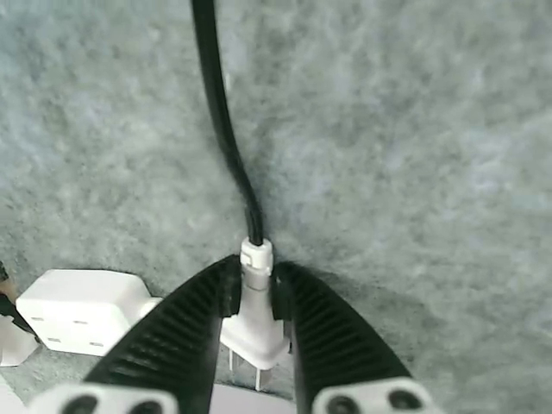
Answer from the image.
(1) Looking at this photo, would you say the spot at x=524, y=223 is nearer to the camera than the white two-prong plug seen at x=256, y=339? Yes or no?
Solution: Yes.
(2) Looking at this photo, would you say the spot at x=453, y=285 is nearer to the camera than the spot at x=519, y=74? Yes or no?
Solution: No.
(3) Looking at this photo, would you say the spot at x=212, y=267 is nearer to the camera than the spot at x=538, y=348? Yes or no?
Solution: No.
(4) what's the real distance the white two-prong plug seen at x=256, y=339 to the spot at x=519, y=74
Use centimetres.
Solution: Close to 9.5 centimetres.
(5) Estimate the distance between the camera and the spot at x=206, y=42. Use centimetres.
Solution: Approximately 8.0 centimetres.
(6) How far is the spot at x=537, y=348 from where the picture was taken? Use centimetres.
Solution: The depth is 9.0 centimetres.
